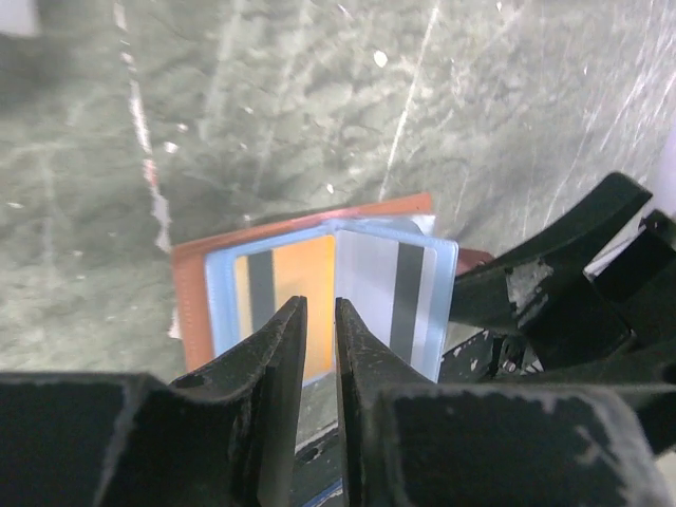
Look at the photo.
lens-to-spot at <641, 101> distance (millimeters)	418
the spot at <655, 54> rearward offset from the spot at <295, 95> (millimeters)	217
the spot at <653, 411> observed depth (millimeters)	161
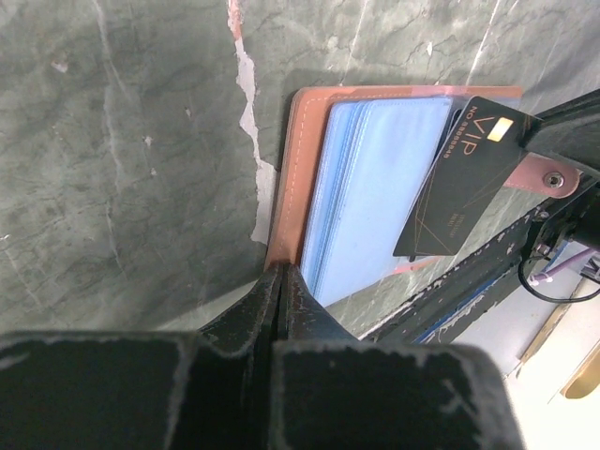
lens-to-spot at <307, 267> distance (millimeters)	152
the spot at <560, 358> rearward offset from the spot at <375, 307> (millimeters)	548
the spot at <217, 234> observed depth (millimeters)	128
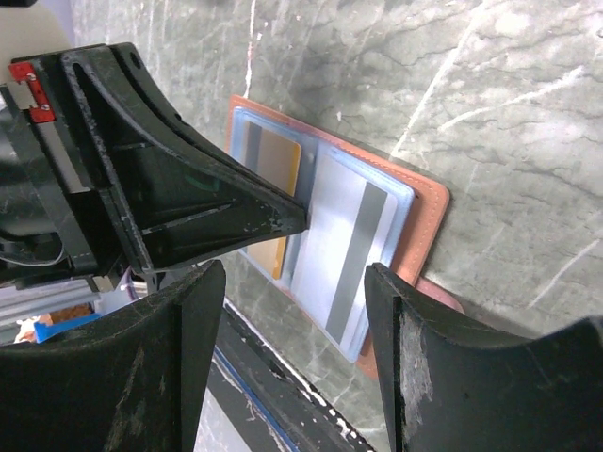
lens-to-spot at <341, 401> distance (millimeters)	214
the spot at <337, 246> rearward offset from the spot at <544, 210> (millimeters)	63
the spot at <588, 108> observed depth (millimeters)	106
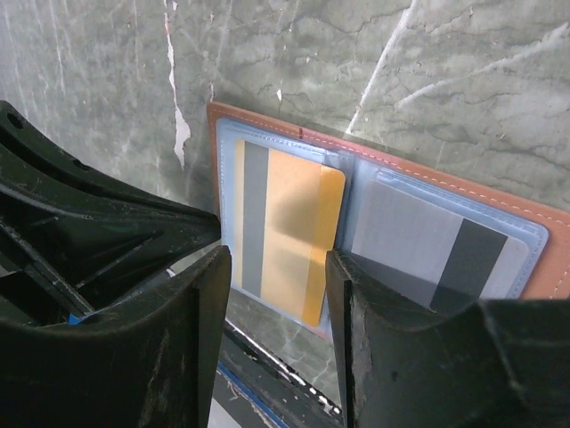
lens-to-spot at <333, 58> distance (millimeters)	127
the spot at <94, 219> rearward offset from the spot at <518, 235> (millimeters)	58
the spot at <78, 183> observed depth (millimeters)	169
